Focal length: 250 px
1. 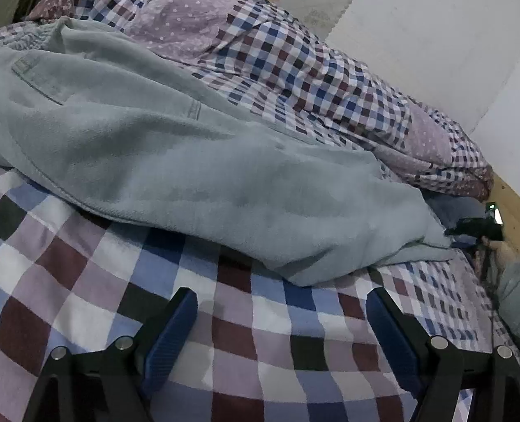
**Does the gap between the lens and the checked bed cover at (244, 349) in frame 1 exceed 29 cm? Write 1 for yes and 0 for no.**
0

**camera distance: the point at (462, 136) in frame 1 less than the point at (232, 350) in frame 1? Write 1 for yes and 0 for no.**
0

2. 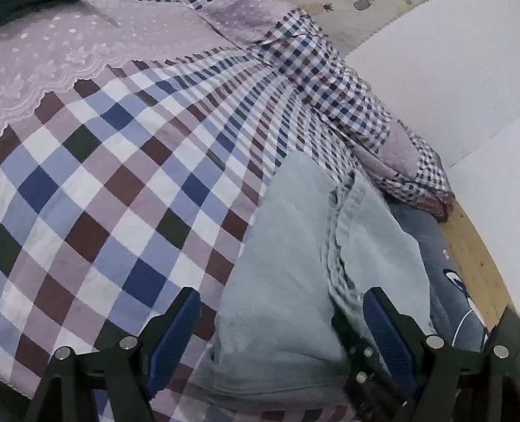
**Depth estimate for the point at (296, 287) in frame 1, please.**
17.3 cm

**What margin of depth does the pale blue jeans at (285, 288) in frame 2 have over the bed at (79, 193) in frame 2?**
5.9 cm

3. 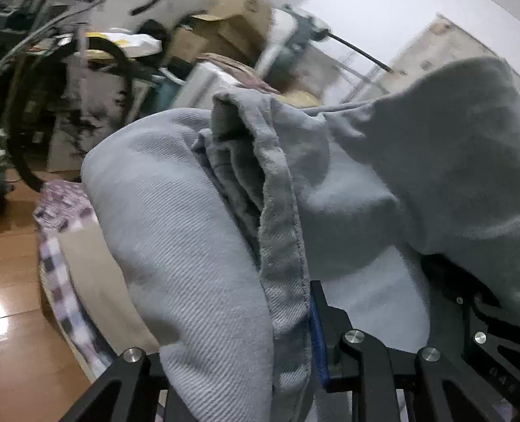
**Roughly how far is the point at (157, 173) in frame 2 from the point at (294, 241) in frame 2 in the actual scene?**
13.7 cm

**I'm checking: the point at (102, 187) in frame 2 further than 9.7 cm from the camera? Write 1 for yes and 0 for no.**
1

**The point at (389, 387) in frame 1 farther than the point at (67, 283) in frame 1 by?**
4.0 cm

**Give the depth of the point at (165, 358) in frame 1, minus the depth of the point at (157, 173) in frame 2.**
-11.9 cm

